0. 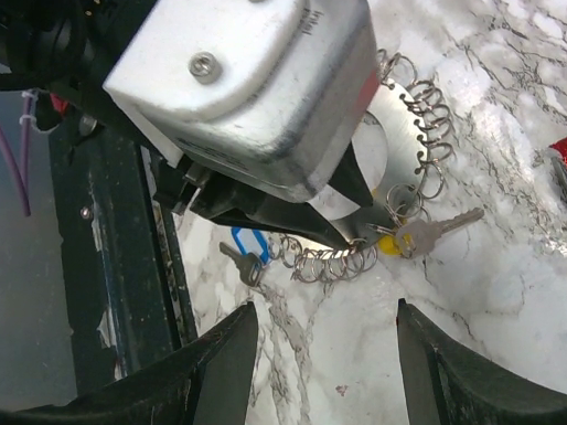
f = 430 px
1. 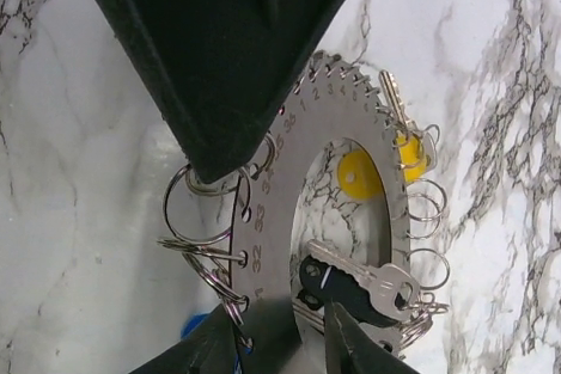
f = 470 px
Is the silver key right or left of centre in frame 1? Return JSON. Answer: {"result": "right"}
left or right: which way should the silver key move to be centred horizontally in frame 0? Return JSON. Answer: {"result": "left"}
